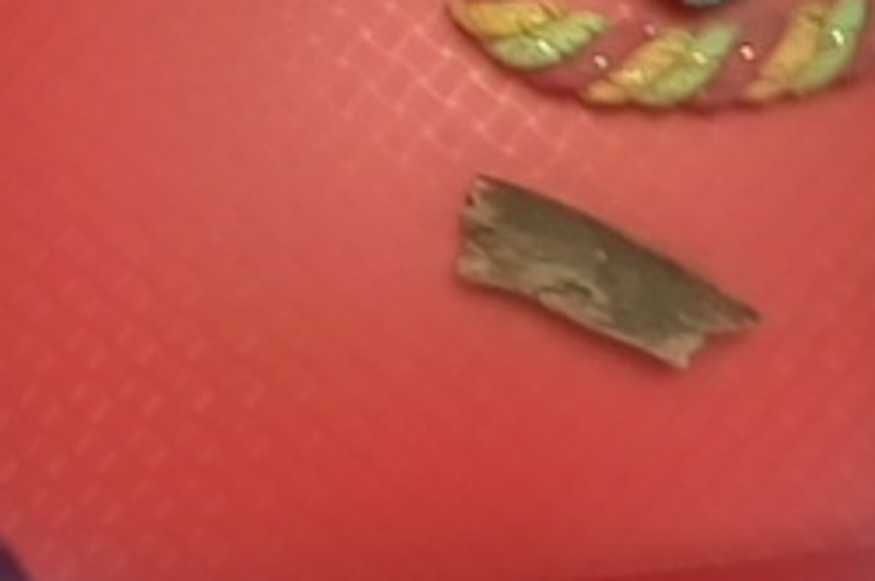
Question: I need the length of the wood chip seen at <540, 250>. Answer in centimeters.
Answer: 6.3

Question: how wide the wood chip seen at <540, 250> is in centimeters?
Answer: 2.2

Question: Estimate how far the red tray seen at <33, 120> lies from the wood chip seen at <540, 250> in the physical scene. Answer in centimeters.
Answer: 12.0

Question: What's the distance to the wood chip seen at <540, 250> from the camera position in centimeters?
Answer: 24.9

